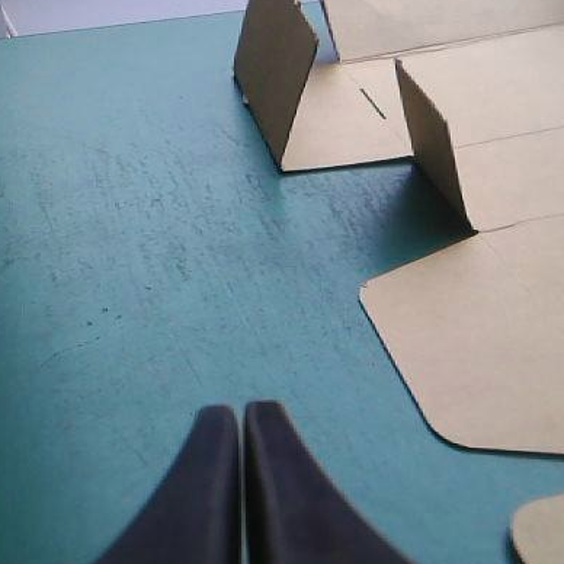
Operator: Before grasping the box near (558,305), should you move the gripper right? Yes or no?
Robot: Yes
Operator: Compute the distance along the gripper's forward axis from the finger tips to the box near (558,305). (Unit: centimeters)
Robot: Roughly 27.9 cm.
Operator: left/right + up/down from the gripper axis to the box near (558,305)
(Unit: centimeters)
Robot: Right 18.8 cm and down 9.6 cm.
